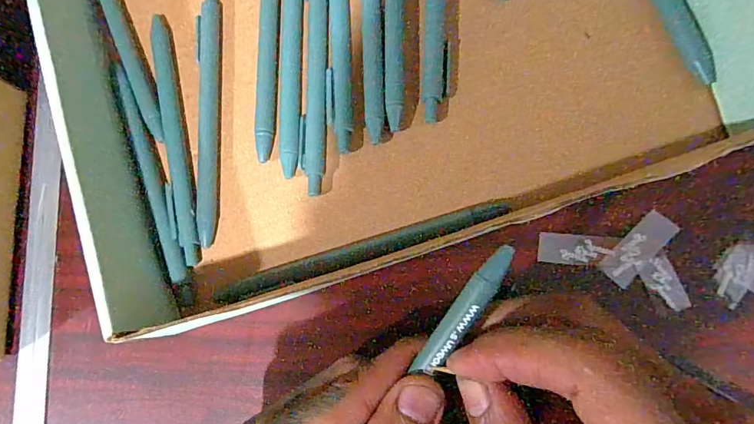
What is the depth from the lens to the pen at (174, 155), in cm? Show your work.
Edge pixels: (158, 14), (194, 266)
True size across the view ≈ 13.9 cm
Size in the image = sqrt((194 - 158)^2 + (266 - 14)^2) = 255 px
Focal length ≈ 430 px
Distance from the camera = focal length * true size / size in the image = 430 * 13.9 / 255 = 23.4 cm
